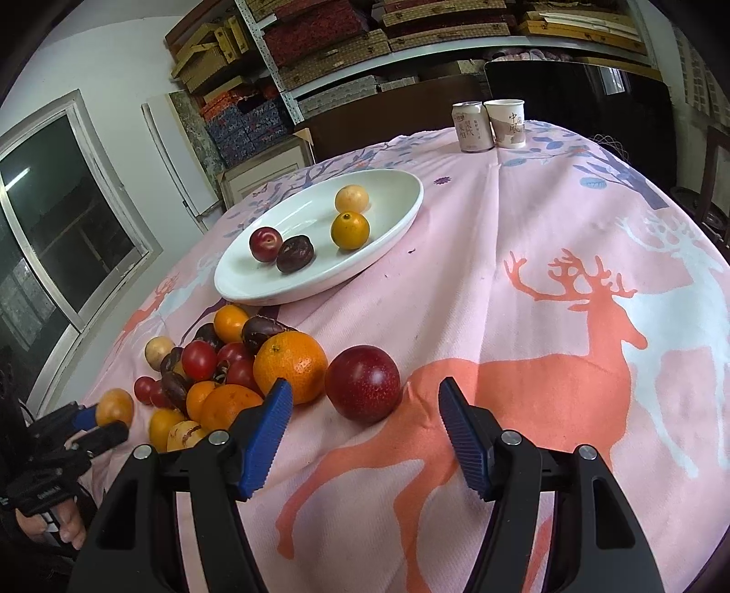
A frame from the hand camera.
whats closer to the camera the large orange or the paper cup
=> That would be the large orange.
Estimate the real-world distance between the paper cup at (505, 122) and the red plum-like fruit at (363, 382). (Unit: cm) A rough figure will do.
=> Close to 46cm.
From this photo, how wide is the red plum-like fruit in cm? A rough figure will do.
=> Maybe 4cm.
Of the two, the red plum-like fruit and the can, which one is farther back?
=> It's the can.
